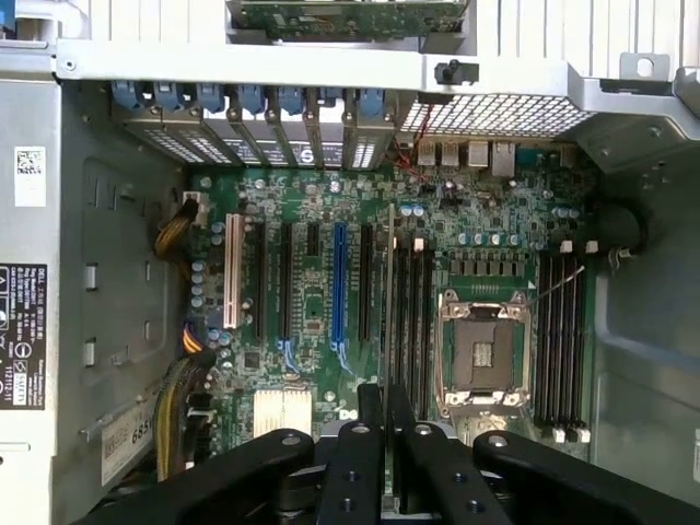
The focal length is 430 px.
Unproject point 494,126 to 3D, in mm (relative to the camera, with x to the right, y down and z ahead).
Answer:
(95, -92, 280)

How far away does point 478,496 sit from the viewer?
77 millimetres

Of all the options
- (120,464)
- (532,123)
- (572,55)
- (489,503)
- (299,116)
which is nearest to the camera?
(489,503)

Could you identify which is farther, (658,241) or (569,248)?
(569,248)

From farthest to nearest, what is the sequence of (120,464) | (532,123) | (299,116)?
(532,123), (120,464), (299,116)

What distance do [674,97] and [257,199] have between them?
0.27m

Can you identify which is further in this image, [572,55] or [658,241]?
[572,55]

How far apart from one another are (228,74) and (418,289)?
0.21 metres

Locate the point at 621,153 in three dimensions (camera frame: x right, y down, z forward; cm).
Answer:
(16.9, -7.1, 26.4)

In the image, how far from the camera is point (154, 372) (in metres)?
0.29

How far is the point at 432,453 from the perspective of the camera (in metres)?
0.10

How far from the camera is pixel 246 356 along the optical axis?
0.34 meters

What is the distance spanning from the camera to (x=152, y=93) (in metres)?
0.22

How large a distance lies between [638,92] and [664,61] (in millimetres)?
18

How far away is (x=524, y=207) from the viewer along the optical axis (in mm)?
343

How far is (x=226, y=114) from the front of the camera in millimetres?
224

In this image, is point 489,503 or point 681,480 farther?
point 681,480

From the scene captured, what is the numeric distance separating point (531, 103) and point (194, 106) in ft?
0.60

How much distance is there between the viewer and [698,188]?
246 millimetres

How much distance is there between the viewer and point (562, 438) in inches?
12.94

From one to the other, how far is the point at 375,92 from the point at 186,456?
25.6 cm

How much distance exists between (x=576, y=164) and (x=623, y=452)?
217 mm

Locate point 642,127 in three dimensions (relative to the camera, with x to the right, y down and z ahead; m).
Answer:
(0.159, -0.076, 0.231)
